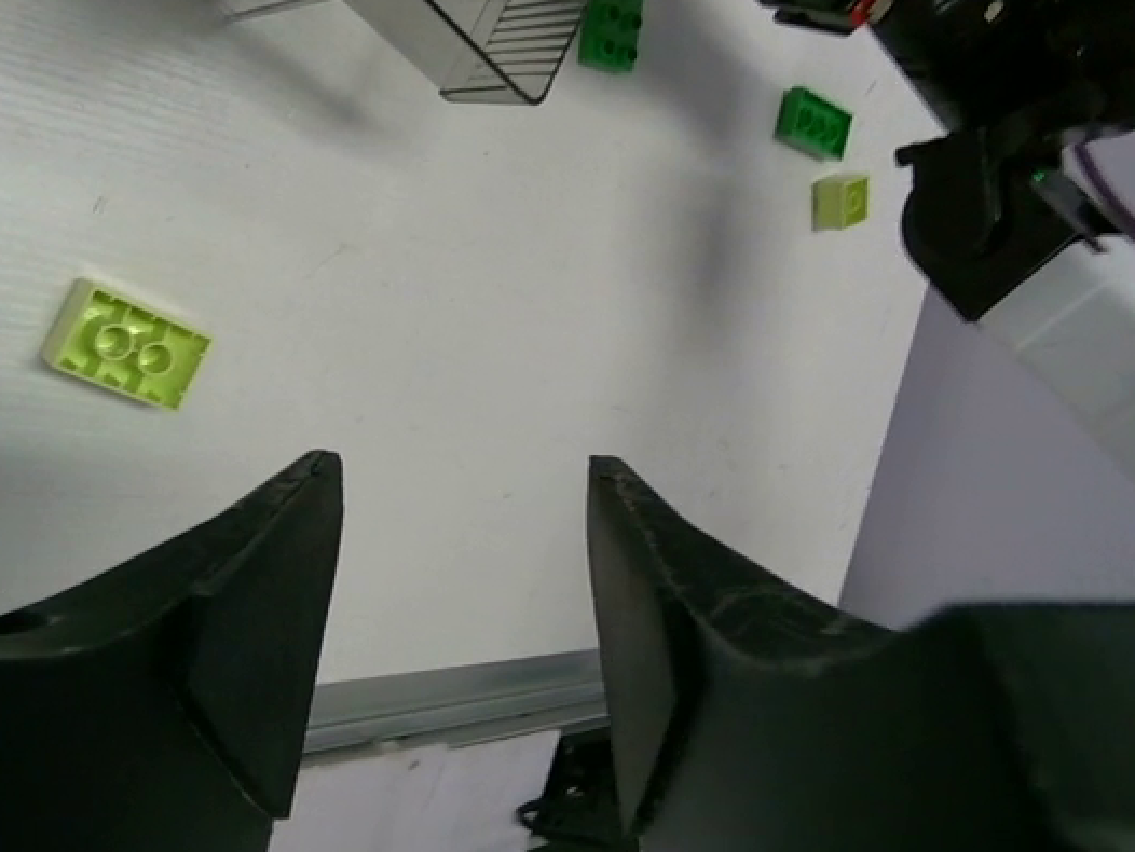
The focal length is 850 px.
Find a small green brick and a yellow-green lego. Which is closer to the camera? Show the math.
Small green brick: at (106, 341), depth: about 30.1 cm
Yellow-green lego: at (840, 195), depth: about 56.8 cm
Depths: 30.1 < 56.8
Answer: small green brick
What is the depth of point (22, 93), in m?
0.28
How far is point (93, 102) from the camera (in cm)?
29.5
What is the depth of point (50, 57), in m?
0.28
